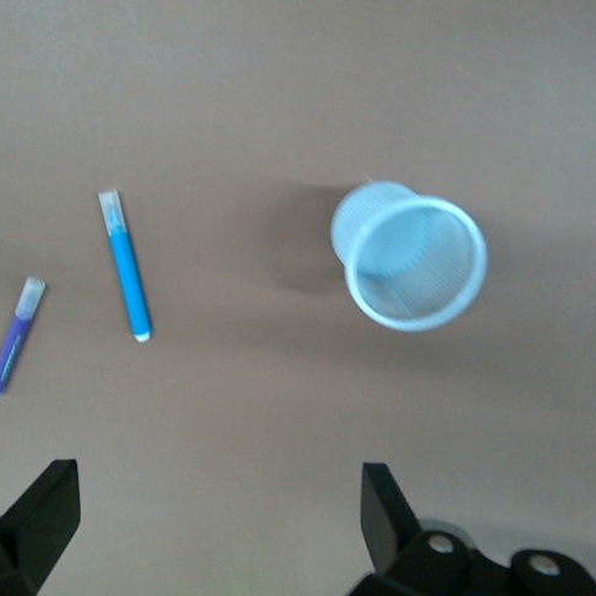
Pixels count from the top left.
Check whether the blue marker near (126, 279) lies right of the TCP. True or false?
False
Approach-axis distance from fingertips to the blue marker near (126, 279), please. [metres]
0.257 metres
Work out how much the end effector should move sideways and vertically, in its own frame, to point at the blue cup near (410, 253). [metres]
0.142 metres to the right, 0.070 metres up
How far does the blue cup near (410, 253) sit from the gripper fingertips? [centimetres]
29.5 centimetres
